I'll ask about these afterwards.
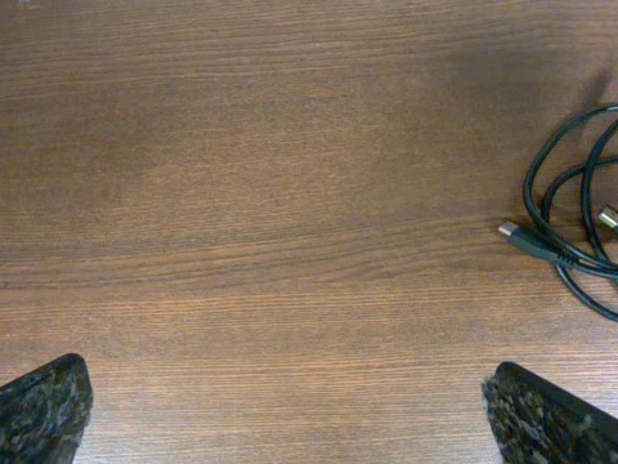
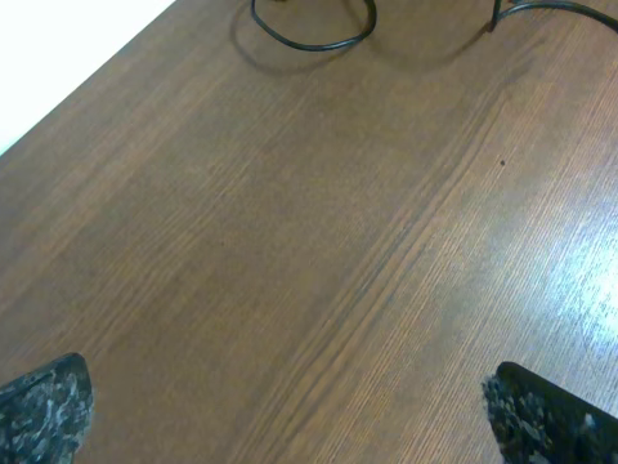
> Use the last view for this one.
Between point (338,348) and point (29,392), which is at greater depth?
point (338,348)
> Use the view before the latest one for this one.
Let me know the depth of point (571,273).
11.7 in
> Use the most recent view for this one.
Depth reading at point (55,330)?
13.5 in
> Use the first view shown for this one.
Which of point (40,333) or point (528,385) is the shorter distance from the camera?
point (528,385)
